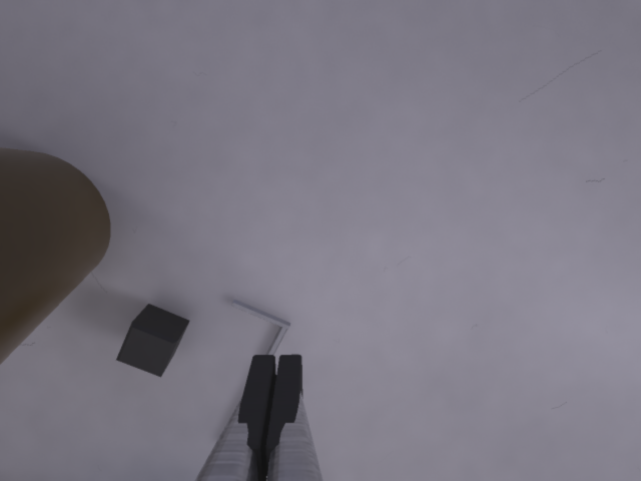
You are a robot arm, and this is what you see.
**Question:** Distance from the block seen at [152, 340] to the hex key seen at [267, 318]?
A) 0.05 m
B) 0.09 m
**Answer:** A

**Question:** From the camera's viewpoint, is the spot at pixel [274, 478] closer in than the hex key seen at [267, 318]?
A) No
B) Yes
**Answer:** B

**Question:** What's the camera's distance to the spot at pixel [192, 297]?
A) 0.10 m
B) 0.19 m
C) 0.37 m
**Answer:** B

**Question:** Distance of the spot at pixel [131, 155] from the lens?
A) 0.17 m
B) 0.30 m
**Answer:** A

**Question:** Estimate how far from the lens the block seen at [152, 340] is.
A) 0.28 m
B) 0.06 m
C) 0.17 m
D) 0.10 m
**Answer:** C

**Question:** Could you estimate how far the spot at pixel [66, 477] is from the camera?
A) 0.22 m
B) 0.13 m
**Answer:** A

